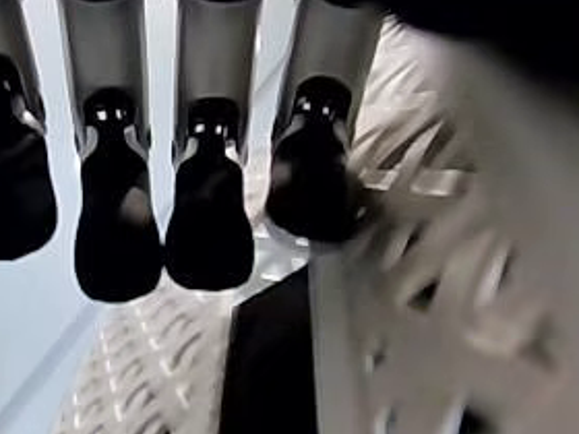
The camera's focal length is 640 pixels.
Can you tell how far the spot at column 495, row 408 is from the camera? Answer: 5.3 centimetres.
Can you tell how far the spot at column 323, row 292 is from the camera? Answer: 7.2 centimetres.
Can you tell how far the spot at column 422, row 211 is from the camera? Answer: 7.0 centimetres.
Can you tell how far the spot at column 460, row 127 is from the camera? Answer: 7.3 centimetres.
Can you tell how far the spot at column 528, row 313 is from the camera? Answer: 5.7 centimetres.
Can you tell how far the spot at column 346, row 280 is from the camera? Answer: 7.1 centimetres.
